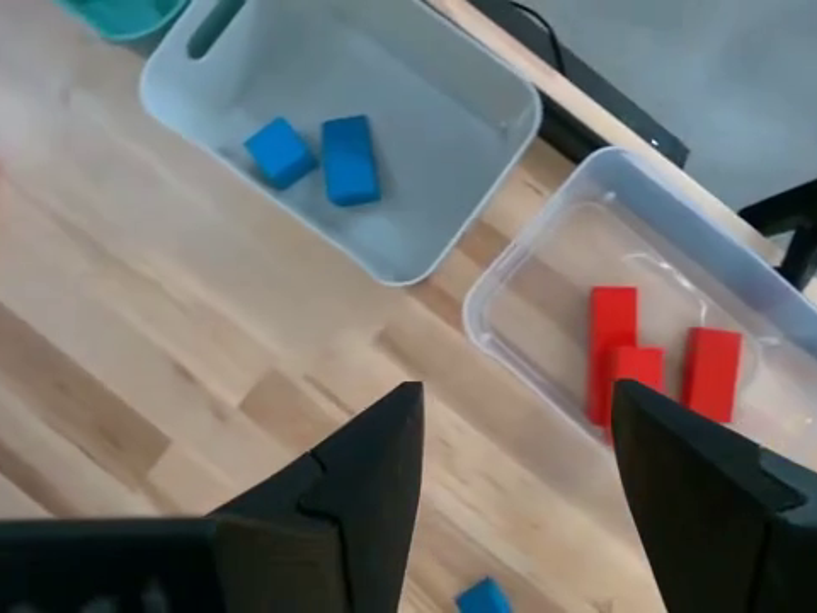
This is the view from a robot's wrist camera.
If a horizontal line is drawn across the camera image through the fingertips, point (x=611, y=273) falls above it.
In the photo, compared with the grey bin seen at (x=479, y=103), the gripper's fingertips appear lower.
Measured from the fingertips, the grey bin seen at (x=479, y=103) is 11.7 in away.
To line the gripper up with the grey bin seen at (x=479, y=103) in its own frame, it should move 0.3 in left and 2.1 in up.
